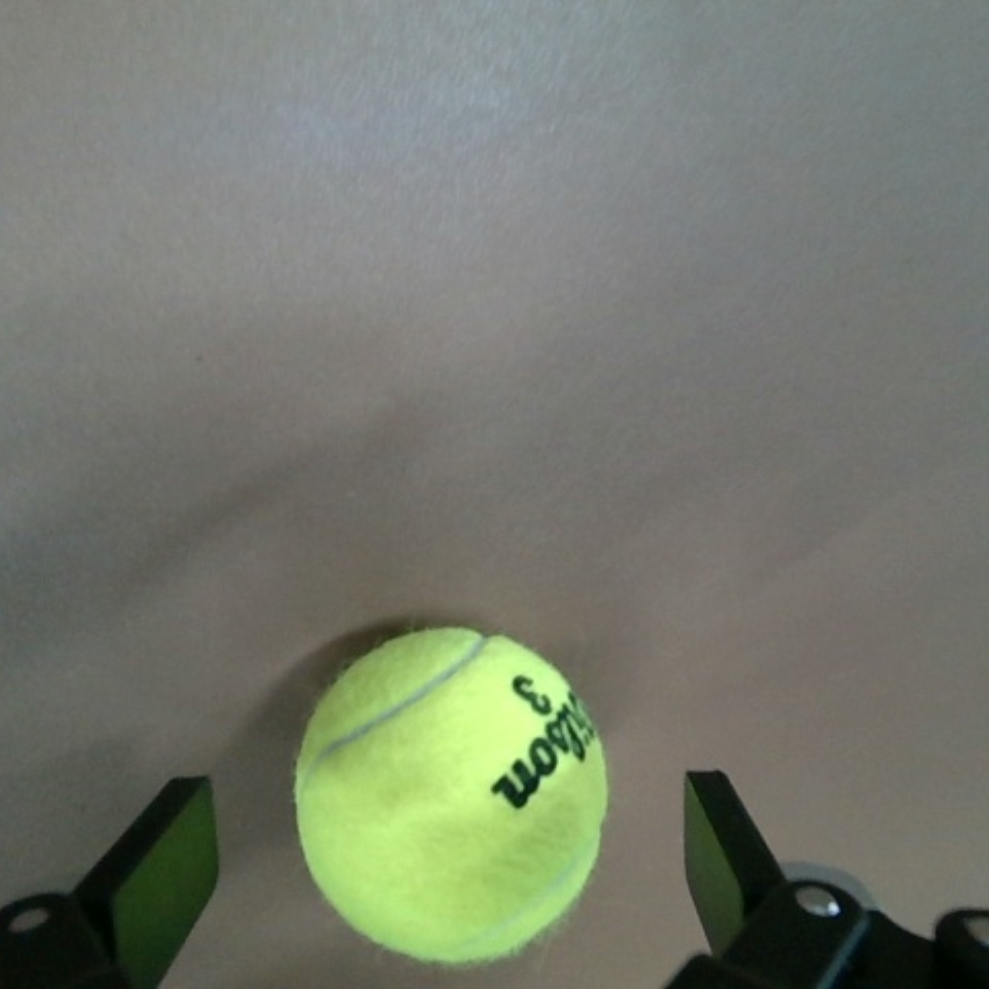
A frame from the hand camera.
- how far to the yellow tennis ball at pixel [450, 788] from the fingertips
I need it in cm.
- 1.3 cm
